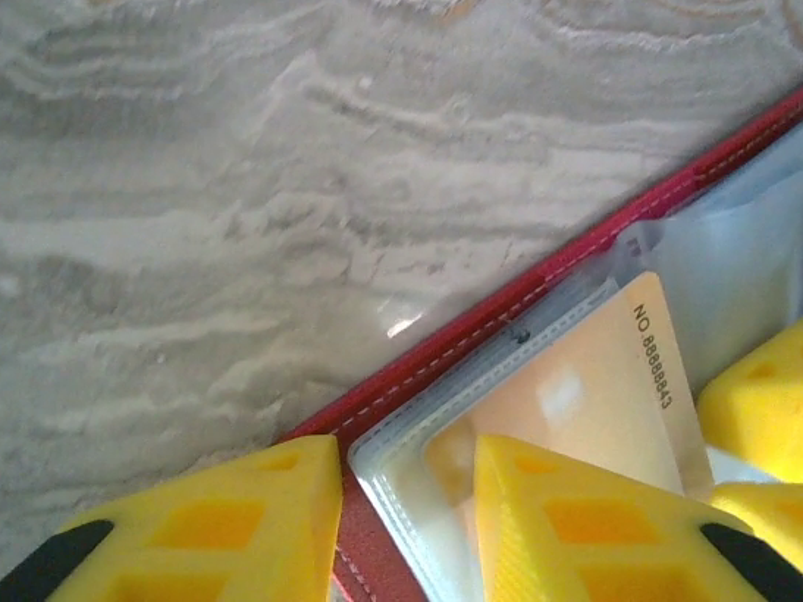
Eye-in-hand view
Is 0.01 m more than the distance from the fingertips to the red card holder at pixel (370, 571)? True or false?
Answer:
False.
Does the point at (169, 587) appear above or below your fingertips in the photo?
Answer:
Below.
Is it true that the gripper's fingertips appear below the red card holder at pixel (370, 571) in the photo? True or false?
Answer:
False.
